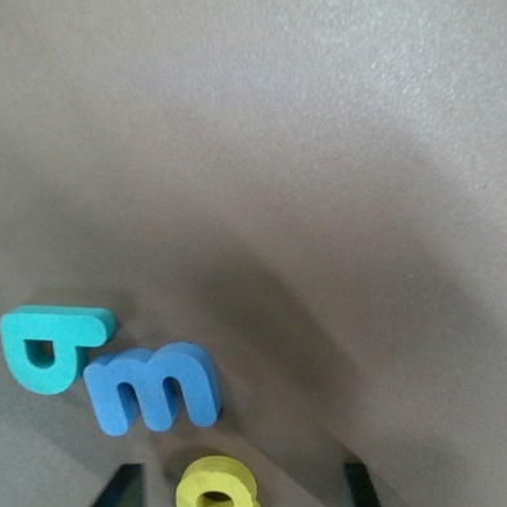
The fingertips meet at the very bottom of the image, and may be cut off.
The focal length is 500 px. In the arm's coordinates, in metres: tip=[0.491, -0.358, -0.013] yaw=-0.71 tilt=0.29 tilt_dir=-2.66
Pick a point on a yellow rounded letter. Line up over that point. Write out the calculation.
Yellow rounded letter: pixel (219, 498)
Where the gripper would land: (241, 486)
Gap right in the picture ≈ -0.007 m
Gap up in the picture ≈ -0.002 m
Picture right, in the arm's axes = (cos(yaw), sin(yaw)) = (cos(-0.71), sin(-0.71)) = (0.758, -0.652)
Picture up, in the arm's axes = (-sin(yaw), cos(yaw)) = (0.652, 0.758)
Move = gap right * picture right + gap up * picture up = -0.007 * (0.758, -0.652) + (-0.002) * (0.652, 0.758) = (-0.007, 0.003) m
Goal = tip + move = (0.491, -0.358) + (-0.007, 0.003) = (0.484, -0.355) m
Distance to move = sqrt((-0.007)^2 + 0.003^2) = 0.008 m
Lined up before moving (within 0.02 m)? 0.008 < 0.02, so yes
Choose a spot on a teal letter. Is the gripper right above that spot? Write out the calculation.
Teal letter: pixel (50, 348)
Where the gripper would land: (241, 486)
Gap right in the picture ≈ -0.054 m
Gap up in the picture ≈ 0.052 m
Picture right, in the arm's axes = (cos(yaw), sin(yaw)) = (cos(-0.71), sin(-0.71)) = (0.758, -0.652)
Picture up, in the arm's axes = (-sin(yaw), cos(yaw)) = (0.652, 0.758)
Move = gap right * picture right + gap up * picture up = -0.054 * (0.758, -0.652) + 0.052 * (0.652, 0.758) = (-0.007, 0.075) m
Goal = tip + move = (0.491, -0.358) + (-0.007, 0.075) = (0.484, -0.283) m
Distance to move = sqrt((-0.007)^2 + 0.075^2) = 0.075 m
Lined up (within 0.02 m)? 0.075 >= 0.02, so no
